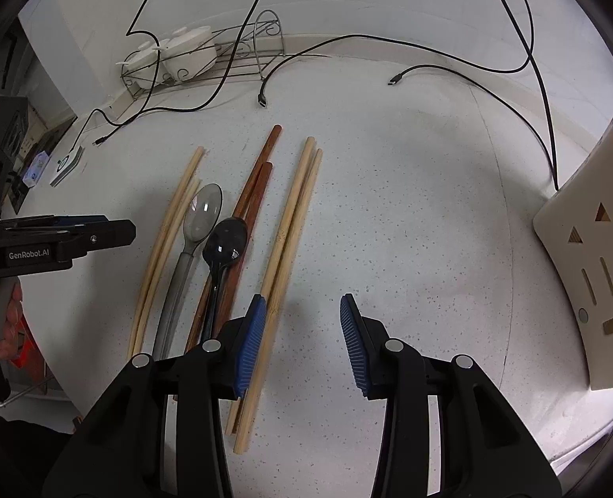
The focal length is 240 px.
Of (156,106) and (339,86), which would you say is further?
(156,106)

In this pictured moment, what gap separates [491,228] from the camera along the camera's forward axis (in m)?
0.155

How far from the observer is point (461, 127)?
20.2cm

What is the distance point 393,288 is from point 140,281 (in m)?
0.202

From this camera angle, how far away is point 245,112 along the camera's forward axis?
9.55 inches

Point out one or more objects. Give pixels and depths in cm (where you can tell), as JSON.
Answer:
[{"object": "beige slotted utensil holder", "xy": [580, 268]}, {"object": "black spoon", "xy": [224, 245], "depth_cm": 15.9}, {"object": "clear grey spoon", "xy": [203, 213]}]

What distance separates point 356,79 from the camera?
9.83 inches

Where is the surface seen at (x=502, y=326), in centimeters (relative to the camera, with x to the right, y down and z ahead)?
(14.3, 5.7, 12.6)

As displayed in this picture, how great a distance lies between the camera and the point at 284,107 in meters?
0.237

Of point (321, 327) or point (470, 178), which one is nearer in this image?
point (321, 327)

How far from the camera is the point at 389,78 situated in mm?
247

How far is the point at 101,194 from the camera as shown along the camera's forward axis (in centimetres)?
23.3

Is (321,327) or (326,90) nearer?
(321,327)

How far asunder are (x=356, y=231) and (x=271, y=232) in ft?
0.198

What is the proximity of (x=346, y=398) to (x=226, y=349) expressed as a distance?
0.295ft

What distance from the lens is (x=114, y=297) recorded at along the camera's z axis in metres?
0.172

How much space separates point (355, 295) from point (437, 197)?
0.104 meters

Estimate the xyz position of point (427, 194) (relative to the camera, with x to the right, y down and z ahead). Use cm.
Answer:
(9.7, -4.3, 17.4)
